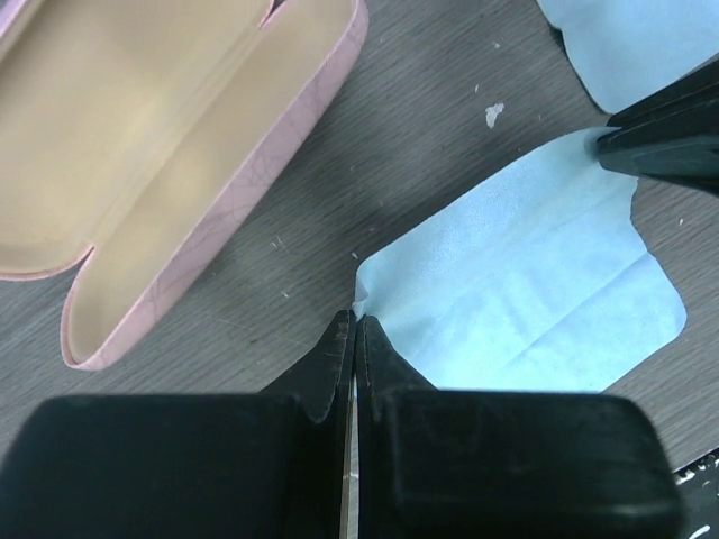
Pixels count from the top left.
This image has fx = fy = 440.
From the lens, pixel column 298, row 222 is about 18.7 centimeters away.
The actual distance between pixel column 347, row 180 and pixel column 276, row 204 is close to 3.2 centimeters.
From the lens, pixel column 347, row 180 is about 18.5 centimeters away.
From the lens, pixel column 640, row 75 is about 18.2 centimeters away.
